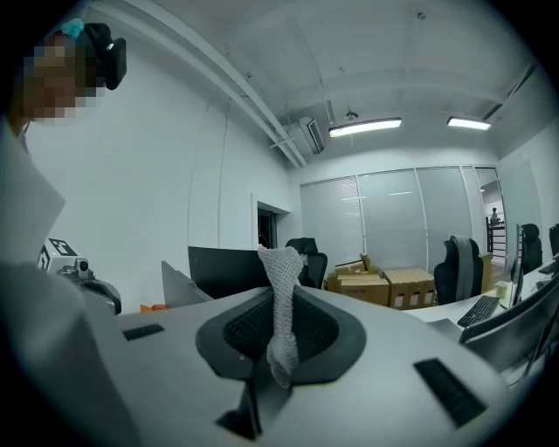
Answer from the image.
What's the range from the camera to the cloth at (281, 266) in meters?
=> 0.10
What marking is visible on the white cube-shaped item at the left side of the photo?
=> A black-and-white square marker pattern
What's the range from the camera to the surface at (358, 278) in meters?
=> 1.84
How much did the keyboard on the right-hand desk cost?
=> The photo cannot show its price.
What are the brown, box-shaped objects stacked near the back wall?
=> They are cardboard boxes.
